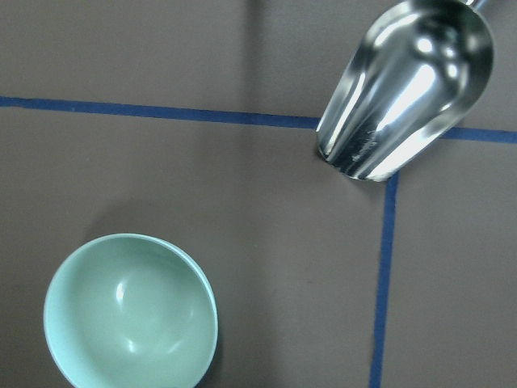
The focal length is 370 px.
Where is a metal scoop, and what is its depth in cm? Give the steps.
Position in the image: (418, 69)
Opposite edges: (353, 57), (459, 119)
Size in pixels = √((459 - 353)² + (119 - 57)²) = 123 px
Physical size ≈ 9.4 cm
Distance from the camera = focal length · physical size / size in pixels = 370 · 9.4 / 123 = 28.3 cm
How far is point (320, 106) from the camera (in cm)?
32.2
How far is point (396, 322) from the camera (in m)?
0.324
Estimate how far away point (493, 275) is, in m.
0.316
